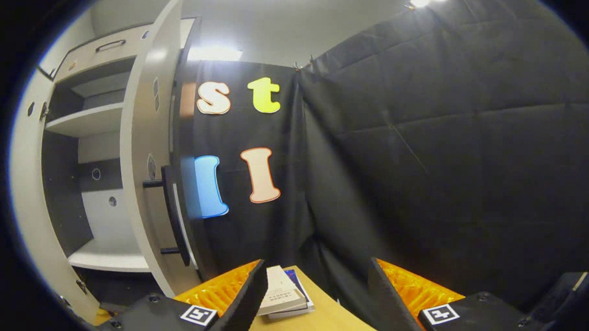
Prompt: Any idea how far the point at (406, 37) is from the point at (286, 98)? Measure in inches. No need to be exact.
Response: roughly 33 in

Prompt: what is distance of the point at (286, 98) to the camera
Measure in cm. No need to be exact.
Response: It's about 125 cm away.

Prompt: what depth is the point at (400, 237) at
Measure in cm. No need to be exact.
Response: Roughly 66 cm.

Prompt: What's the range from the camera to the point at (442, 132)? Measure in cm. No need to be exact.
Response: Depth: 51 cm.

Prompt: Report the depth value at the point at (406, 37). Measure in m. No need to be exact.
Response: The point at (406, 37) sits about 0.57 m away.

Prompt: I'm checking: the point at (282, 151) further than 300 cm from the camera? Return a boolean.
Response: false

